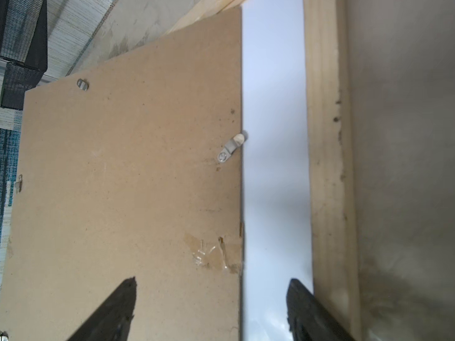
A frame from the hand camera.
[request] Could you work out how far sideways the hand needs to shift to line up with the brown backing board located at (128, 186)? A rough figure will do. Answer in a sentence.
[reply] With respect to the gripper tips, the lateral displacement of the brown backing board located at (128, 186) is 8 cm to the left.
[request] 7.5 cm forward along the gripper axis — would that still leave it short of the brown backing board located at (128, 186)? Write 1 for yes and 0 for no.
[reply] 1
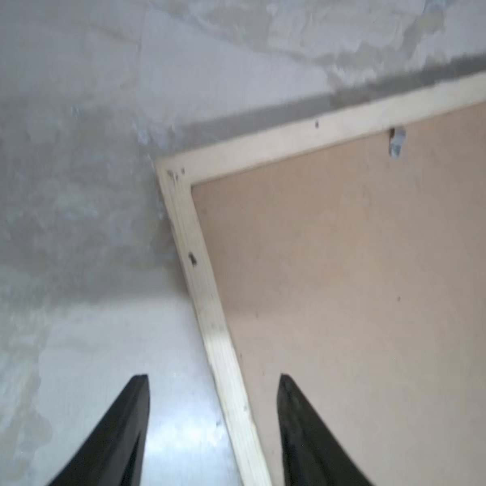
[request] Could you work out how far sideways the hand needs to shift to line up with the brown backing board located at (417, 279)? A rough figure will do. Answer in a sentence.
[reply] With respect to the gripper tips, the lateral displacement of the brown backing board located at (417, 279) is 13 cm to the right.
[request] 13 cm forward along the gripper axis — would that still leave it short of the brown backing board located at (417, 279)? Write 1 for yes and 0 for no.
[reply] 0
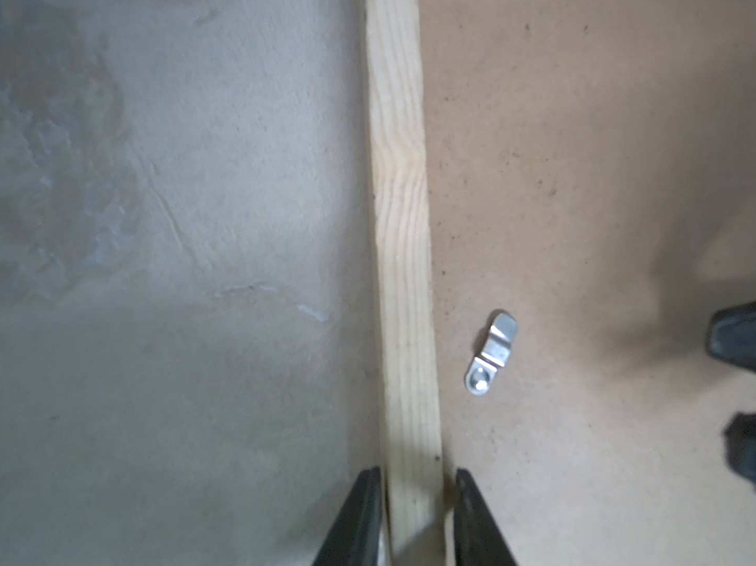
[request] 1.7 cm forward along the gripper axis — would that still leave it short of the metal clip? Write 1 for yes and 0 for no.
[reply] 1
